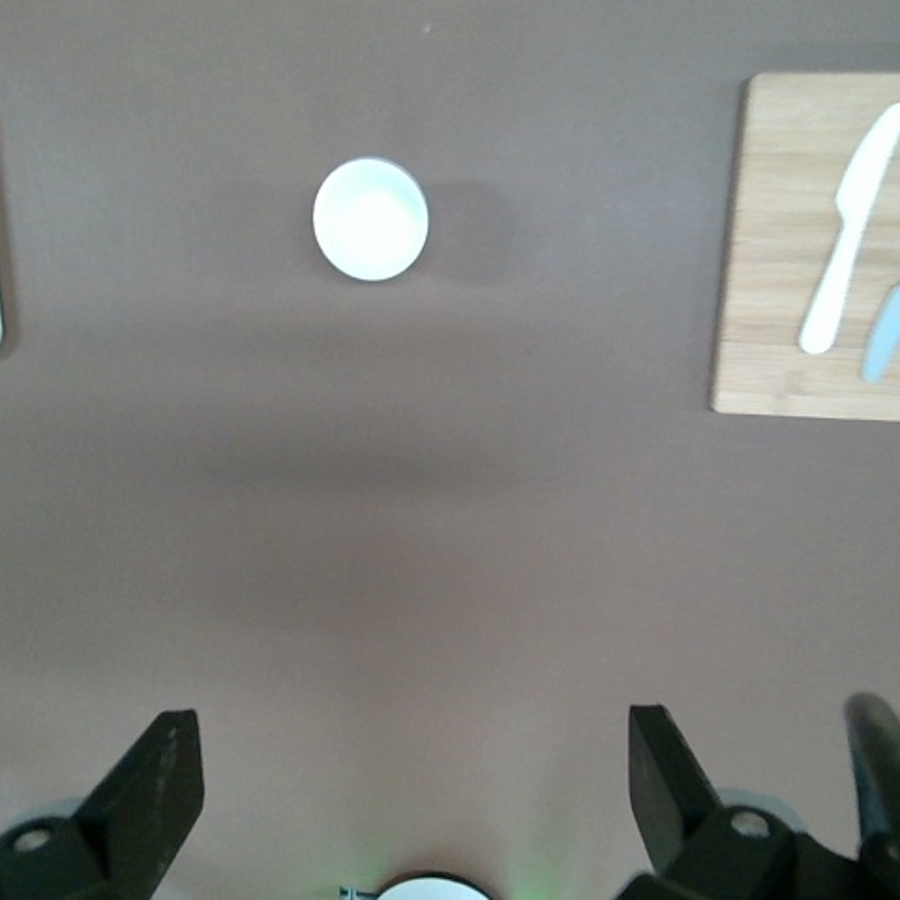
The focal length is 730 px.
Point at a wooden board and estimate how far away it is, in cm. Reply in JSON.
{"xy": [878, 242], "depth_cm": 52.0}
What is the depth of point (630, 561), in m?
0.60
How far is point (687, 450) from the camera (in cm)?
57.7
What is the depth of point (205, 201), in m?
0.56
